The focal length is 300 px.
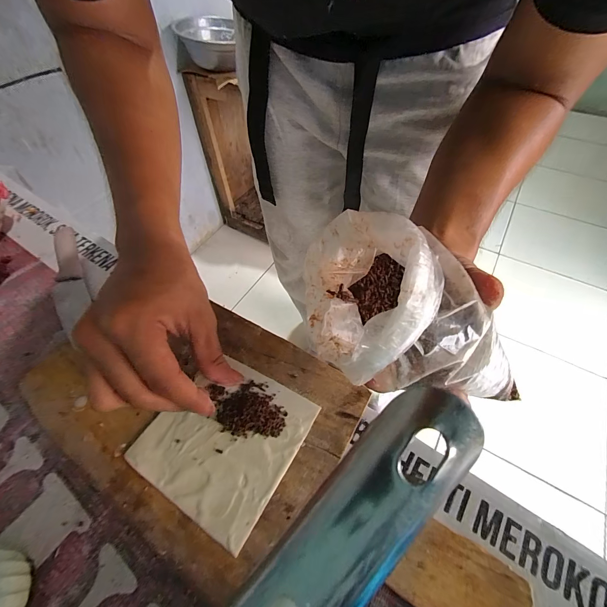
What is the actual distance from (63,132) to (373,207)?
2.569 ft

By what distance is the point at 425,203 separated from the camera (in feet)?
0.892

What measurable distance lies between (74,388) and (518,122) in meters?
0.442

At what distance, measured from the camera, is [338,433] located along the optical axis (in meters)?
0.220

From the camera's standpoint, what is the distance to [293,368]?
25.1 centimetres

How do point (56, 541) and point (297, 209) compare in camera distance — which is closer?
point (56, 541)

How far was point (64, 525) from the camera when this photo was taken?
19.7 cm

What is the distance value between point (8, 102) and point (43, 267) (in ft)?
1.917

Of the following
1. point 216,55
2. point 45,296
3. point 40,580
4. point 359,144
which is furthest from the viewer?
point 216,55

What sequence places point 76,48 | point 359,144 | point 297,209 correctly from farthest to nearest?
point 297,209
point 359,144
point 76,48

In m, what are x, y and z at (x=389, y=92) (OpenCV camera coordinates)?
(0.108, -0.266, 0.373)

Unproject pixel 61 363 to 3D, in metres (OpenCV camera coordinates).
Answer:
(-0.210, 0.052, 0.257)

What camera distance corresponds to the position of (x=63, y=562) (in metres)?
0.186

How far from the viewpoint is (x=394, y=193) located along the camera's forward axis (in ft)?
1.438

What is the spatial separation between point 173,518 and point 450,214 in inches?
11.66

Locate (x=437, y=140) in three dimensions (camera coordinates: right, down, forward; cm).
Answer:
(17.5, -21.4, 38.8)

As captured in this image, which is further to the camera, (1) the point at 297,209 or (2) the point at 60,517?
(1) the point at 297,209

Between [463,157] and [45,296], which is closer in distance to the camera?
[463,157]

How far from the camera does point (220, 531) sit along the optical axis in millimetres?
183

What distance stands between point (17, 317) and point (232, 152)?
1108 millimetres

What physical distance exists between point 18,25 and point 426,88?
2.681 feet

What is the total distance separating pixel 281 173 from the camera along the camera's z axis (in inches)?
19.79

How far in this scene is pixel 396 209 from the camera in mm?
443
